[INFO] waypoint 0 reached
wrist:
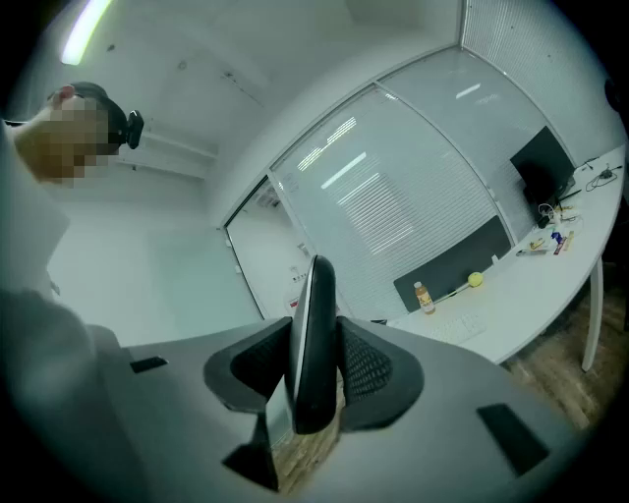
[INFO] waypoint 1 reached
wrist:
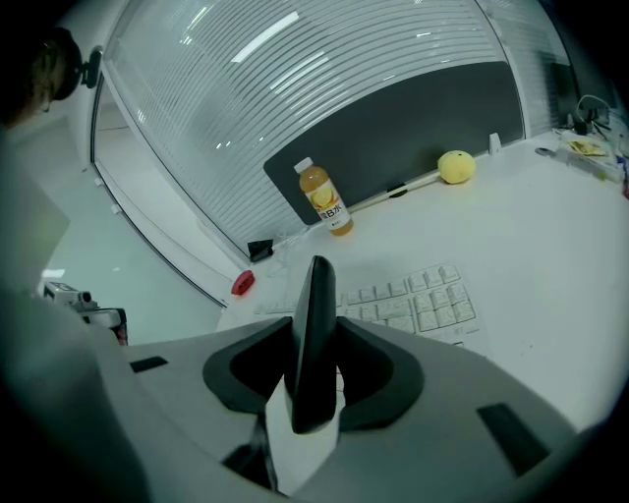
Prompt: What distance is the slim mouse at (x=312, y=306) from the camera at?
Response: It's about 0.09 m away.

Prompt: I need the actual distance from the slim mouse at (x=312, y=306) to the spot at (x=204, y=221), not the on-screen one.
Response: The distance is about 0.68 m.

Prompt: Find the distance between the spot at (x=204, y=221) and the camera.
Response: Maybe 0.55 m.

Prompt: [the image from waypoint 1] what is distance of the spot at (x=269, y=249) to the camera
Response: The spot at (x=269, y=249) sits about 0.52 m away.

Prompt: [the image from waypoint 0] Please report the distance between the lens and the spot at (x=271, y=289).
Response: I'd estimate 2.02 m.

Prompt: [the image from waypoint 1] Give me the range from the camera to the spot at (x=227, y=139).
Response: Roughly 0.34 m.

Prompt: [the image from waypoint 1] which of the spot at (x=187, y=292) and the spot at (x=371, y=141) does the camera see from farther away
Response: Farther: the spot at (x=187, y=292)

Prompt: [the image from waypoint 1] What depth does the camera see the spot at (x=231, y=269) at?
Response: 1.67 m.

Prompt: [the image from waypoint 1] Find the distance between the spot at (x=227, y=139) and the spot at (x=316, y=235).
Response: Close to 0.40 m.

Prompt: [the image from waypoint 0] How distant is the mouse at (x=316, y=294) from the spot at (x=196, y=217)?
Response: Looks like 2.20 m.

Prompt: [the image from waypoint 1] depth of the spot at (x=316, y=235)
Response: Roughly 0.44 m.

